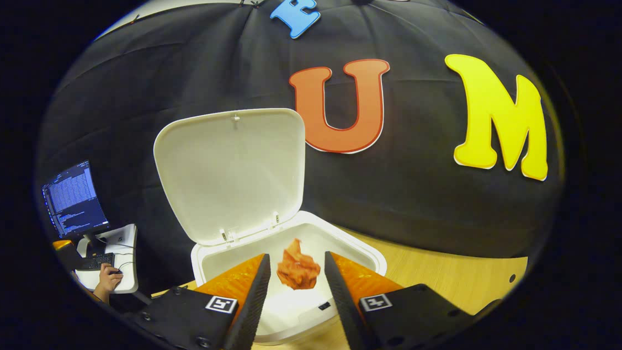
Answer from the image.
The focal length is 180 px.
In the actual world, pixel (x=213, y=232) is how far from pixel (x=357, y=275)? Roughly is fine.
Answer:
Best guess: 0.22 m.
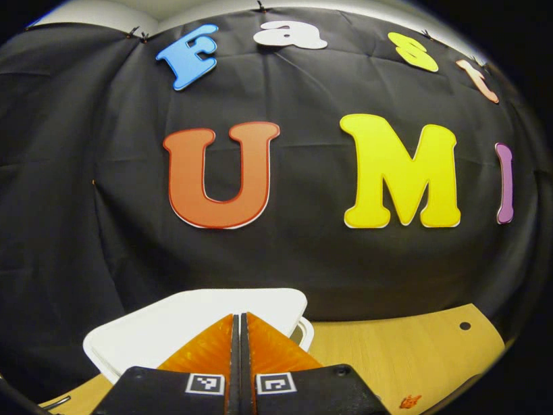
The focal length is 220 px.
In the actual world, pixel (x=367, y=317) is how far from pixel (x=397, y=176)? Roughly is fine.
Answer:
Best guess: 0.41 m.
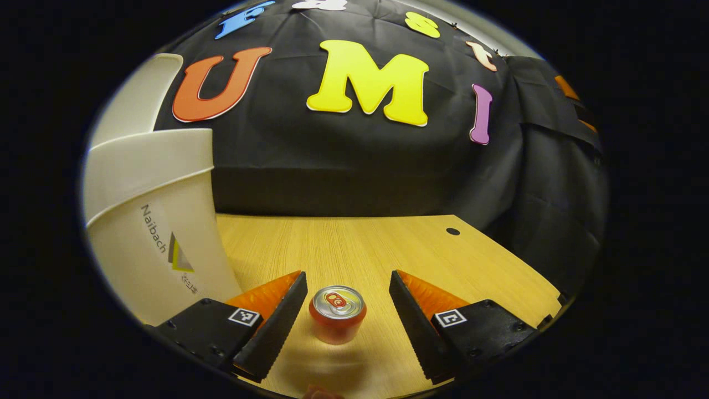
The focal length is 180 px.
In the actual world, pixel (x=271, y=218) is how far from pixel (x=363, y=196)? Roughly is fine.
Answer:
Best guess: 0.29 m.
